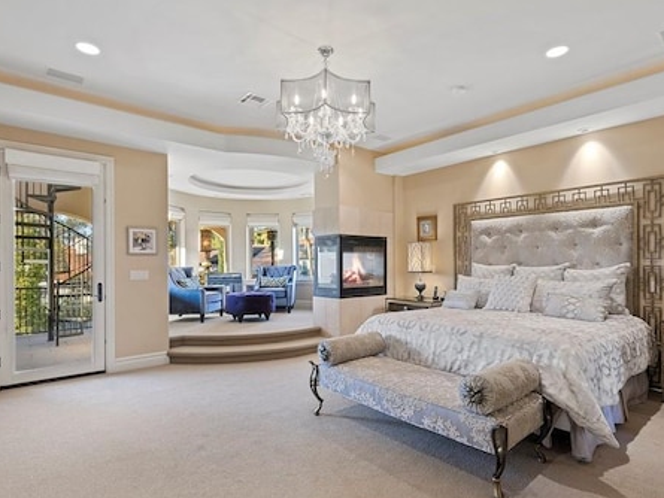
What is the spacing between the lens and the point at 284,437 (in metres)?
3.12

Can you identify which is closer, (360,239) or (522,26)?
(522,26)

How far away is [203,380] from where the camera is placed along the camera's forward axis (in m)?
4.68

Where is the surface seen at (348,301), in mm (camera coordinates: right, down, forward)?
(266, 831, 6275)

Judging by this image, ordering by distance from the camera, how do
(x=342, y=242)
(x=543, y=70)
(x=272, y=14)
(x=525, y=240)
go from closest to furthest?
(x=272, y=14) < (x=543, y=70) < (x=525, y=240) < (x=342, y=242)

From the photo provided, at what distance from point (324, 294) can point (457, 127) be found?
3167mm

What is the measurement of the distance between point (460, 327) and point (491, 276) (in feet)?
6.72

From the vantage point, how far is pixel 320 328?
650cm

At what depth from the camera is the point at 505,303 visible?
4.48 meters

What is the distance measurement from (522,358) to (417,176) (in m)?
4.49

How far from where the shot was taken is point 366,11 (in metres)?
3.02

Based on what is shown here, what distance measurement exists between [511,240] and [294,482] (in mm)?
4201

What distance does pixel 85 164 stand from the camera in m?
4.97

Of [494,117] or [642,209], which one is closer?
[642,209]

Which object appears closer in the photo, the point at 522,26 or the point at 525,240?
the point at 522,26

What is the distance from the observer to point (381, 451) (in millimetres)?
2863

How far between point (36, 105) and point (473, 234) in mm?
5475

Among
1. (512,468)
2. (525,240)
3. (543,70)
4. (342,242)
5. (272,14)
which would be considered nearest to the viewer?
(512,468)

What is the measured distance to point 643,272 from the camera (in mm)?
4231

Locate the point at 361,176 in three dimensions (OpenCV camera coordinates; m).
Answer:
(0.50, -1.17, 6.62)

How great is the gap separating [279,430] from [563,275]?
3.53m

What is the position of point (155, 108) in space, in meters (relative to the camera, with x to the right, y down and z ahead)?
(-2.12, -1.70, 5.01)

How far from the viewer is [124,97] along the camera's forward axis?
4702 mm
